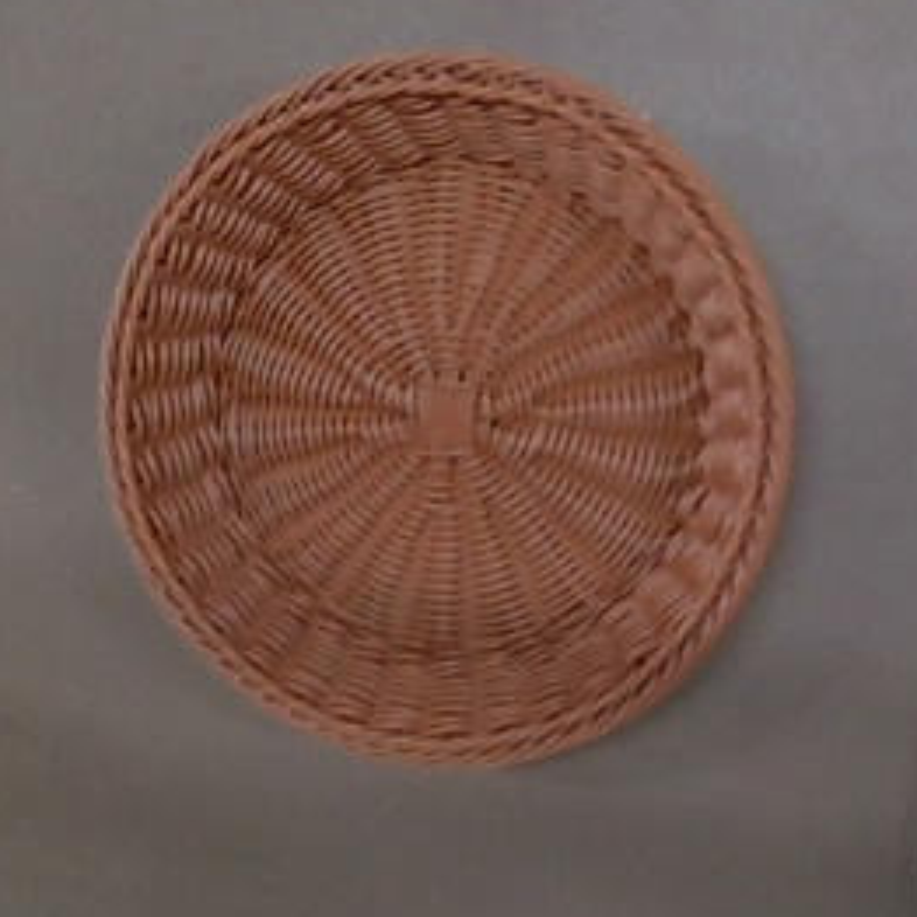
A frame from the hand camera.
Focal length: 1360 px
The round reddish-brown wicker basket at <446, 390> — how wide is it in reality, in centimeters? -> 28.9 centimeters
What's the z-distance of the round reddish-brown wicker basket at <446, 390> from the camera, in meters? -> 0.596 meters
